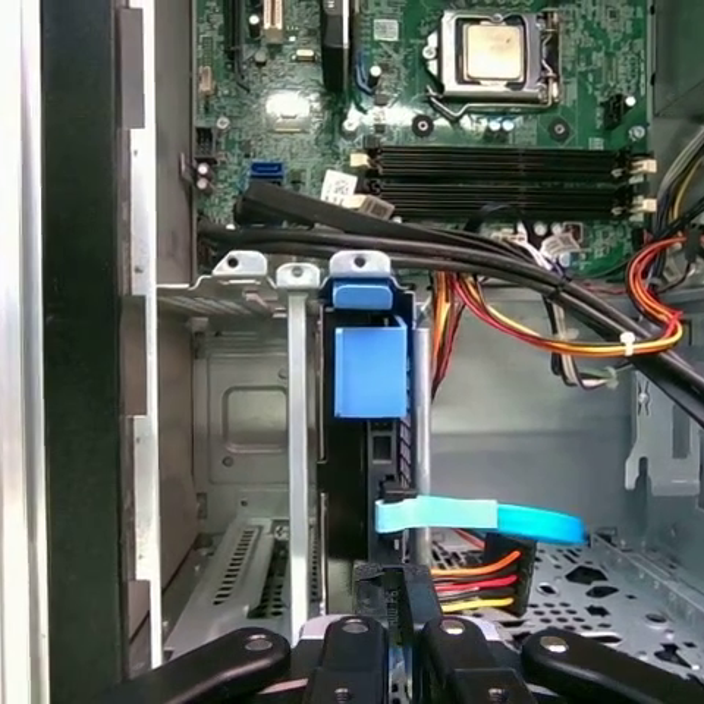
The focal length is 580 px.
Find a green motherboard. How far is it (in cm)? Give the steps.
Pixel: (264, 106)
Edges: (195, 111), (647, 111)
Span in pixels = 647 - 195 = 452 px
Physical span ≈ 24.6 cm
Depth = focal length * physical span / span in pixels = 580 * 24.6 / 452 = 31.6 cm
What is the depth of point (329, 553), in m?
0.174
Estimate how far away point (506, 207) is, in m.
0.299
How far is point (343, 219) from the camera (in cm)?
23.8
